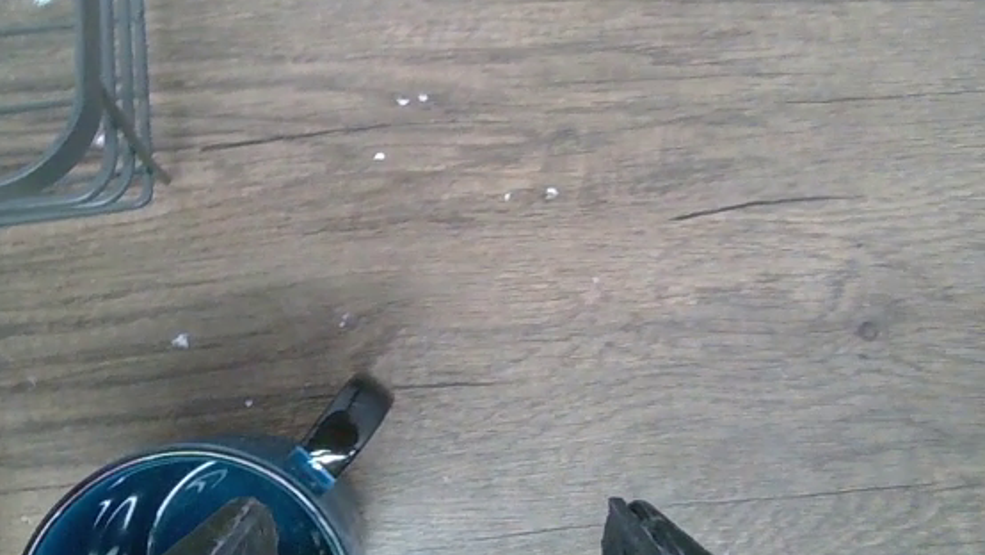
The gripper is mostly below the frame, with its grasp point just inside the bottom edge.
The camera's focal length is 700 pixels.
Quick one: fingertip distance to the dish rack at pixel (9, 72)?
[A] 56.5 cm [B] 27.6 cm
B
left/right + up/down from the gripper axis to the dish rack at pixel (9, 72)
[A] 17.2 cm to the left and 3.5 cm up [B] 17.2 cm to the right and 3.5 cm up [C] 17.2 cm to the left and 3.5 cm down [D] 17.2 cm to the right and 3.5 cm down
A
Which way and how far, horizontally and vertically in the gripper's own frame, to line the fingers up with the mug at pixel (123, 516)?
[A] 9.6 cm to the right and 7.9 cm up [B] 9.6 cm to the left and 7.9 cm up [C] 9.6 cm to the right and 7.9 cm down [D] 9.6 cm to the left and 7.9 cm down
D
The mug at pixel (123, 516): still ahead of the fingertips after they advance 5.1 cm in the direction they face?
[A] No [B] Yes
B
